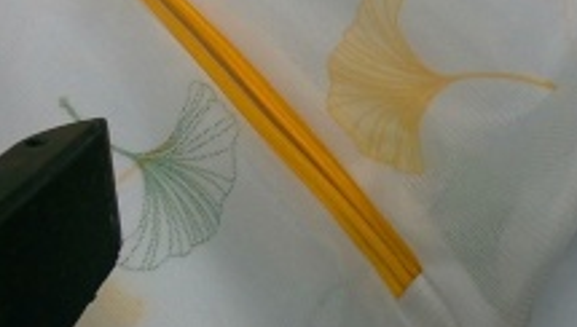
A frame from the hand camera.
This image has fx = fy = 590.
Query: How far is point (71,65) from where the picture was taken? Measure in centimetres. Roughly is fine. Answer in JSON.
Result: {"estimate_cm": 18}
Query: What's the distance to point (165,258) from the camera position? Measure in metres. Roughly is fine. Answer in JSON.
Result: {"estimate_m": 0.17}
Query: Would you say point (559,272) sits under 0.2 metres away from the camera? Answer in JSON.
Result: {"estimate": true}
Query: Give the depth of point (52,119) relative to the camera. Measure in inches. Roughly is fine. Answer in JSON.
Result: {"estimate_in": 7}
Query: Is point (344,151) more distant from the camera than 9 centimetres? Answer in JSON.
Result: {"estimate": true}
